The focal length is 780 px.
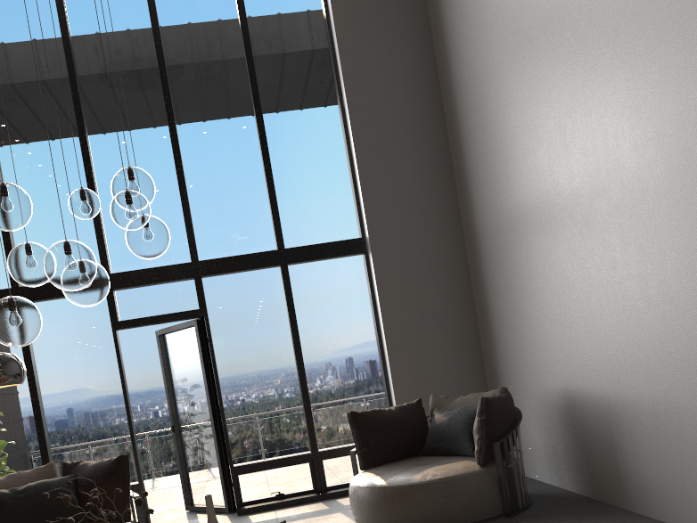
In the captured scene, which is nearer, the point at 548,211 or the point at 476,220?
the point at 548,211

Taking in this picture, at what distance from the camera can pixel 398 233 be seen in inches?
310

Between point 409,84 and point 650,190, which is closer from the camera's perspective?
point 650,190

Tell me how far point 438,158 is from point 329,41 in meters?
1.61

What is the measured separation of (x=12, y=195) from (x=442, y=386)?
192 inches

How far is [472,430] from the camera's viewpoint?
19.5 ft

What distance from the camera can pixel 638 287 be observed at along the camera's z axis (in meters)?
4.72

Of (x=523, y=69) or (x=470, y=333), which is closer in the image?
(x=523, y=69)

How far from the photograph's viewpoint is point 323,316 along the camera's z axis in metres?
7.93

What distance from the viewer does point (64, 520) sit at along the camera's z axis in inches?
217

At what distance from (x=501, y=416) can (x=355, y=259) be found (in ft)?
9.45

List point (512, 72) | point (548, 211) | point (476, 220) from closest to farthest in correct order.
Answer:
point (548, 211) < point (512, 72) < point (476, 220)

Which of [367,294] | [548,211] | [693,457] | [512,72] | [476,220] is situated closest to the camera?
[693,457]

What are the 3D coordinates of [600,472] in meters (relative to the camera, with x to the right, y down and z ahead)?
(1.81, 1.51, 5.45)

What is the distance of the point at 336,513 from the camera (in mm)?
6596

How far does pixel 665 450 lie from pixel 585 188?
1777 millimetres

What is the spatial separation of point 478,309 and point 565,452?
6.82 feet

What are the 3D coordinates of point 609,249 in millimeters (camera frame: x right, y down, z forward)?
(1651, -65, 5037)

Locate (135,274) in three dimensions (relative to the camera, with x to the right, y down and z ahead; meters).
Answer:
(-2.06, 0.13, 7.63)

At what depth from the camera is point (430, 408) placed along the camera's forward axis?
264 inches

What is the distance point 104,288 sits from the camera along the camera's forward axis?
12.9 feet

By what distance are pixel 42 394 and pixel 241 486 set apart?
6.98 ft

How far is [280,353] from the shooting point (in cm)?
781
